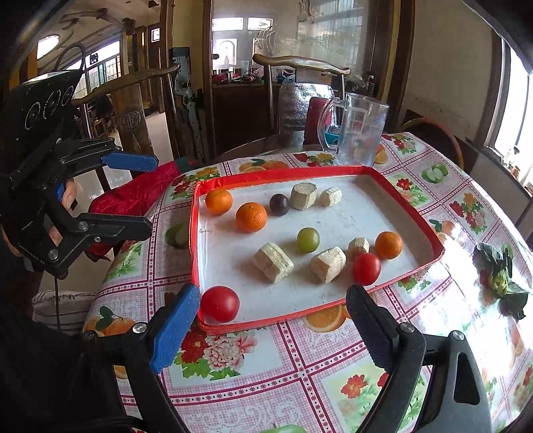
(1) Taking the bumpy orange @ <250, 217> as the reference point, is the red-rimmed tray @ <370, 208> to the right or to the left in the picture?
Solution: right
(2) which direction does the red-rimmed tray @ <370, 208> need to be dragged to reach the red tomato @ <219, 302>, right or left?
Solution: left
(3) In comparison to the red tomato @ <219, 302>, how is the bumpy orange @ <250, 217> placed relative to the camera: closer or farther?
Solution: farther
(4) To bring the red tomato @ <219, 302> over to the bumpy orange @ <250, 217>, does the robot need to move it down or up in the image?
Solution: up
(5) If a person carried the red tomato @ <219, 302> to the red-rimmed tray @ <370, 208>, would they be moving it farther from the camera or closer to the camera?
Solution: farther
(6) To get the red tomato @ <219, 302> to the red-rimmed tray @ <370, 208>, which way does it have to go in the frame: down or up?
Solution: up
